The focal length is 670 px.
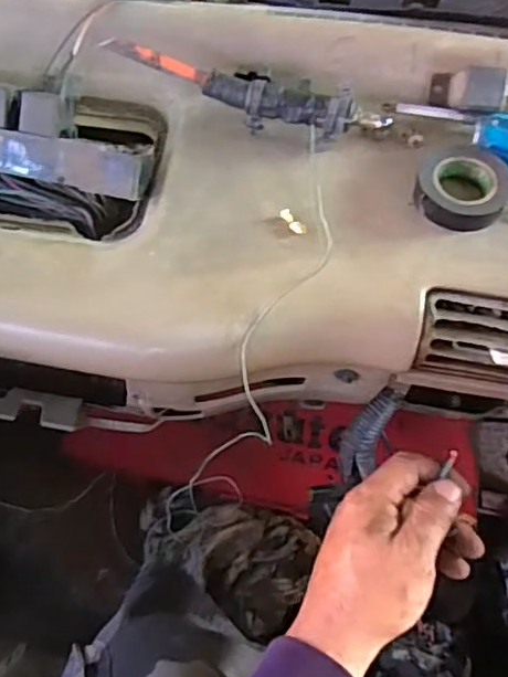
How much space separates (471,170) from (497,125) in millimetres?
33

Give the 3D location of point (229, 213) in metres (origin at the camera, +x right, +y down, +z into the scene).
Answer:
(-0.017, -0.082, 0.431)

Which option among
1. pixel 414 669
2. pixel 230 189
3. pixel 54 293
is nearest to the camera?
pixel 54 293

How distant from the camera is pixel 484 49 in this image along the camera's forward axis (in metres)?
0.473

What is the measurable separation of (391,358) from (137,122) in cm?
25.6

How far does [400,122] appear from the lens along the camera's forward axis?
46.9cm

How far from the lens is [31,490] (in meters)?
0.918

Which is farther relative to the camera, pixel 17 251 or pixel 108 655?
pixel 108 655

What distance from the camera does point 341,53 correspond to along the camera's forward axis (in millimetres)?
491

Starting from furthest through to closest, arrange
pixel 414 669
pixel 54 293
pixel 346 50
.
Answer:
pixel 414 669 > pixel 346 50 > pixel 54 293

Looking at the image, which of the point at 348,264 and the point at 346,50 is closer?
the point at 348,264

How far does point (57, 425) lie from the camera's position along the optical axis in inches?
23.60

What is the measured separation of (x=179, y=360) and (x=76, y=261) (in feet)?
0.287

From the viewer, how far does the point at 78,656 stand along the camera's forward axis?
47.1cm

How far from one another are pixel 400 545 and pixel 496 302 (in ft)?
0.518

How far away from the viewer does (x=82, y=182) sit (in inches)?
17.02

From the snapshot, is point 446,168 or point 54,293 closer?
point 54,293

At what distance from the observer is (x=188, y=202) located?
1.416 feet

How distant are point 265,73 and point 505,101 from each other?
0.531 ft

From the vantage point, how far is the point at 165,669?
1.468 feet

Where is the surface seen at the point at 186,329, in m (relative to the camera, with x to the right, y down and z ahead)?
(-0.041, -0.006, 0.395)

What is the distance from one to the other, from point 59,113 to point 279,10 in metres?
0.204

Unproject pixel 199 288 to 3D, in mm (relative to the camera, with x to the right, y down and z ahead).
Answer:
(-33, -31, 400)
